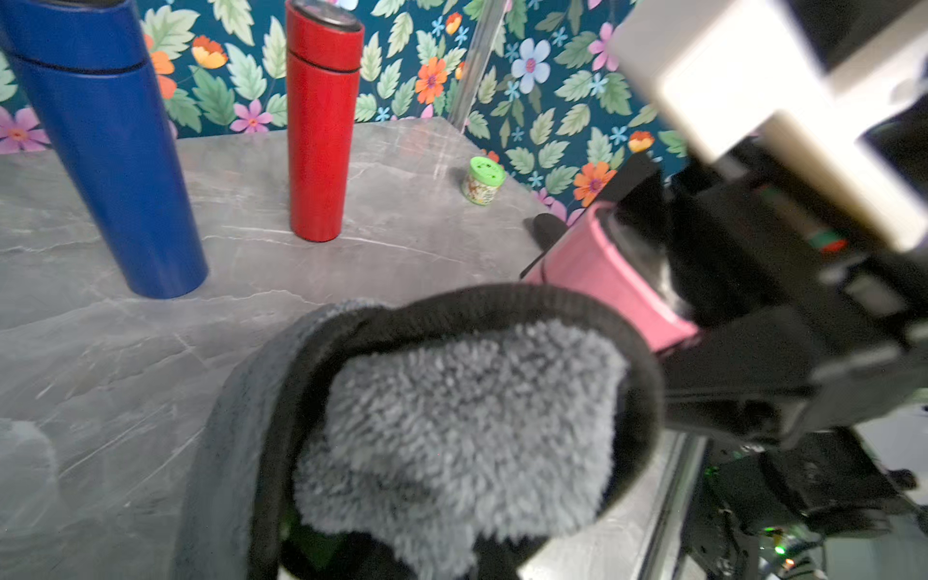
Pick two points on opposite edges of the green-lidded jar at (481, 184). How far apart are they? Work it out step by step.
Real size ≈ 8.3 cm
Edges: (475, 203), (491, 160)
Size in the image = sqrt((491 - 475)^2 + (203 - 160)^2) = 46 px
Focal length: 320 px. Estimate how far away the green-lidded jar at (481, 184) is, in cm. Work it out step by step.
Depth = focal length * real size / size in the image = 320 * 8.3 / 46 = 57.7 cm
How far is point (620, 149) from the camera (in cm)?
61.6
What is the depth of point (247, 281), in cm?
35.0
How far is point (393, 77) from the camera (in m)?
0.640
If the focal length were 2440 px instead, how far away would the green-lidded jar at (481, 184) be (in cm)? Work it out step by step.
Depth = focal length * real size / size in the image = 2440 * 8.3 / 46 = 440.3 cm
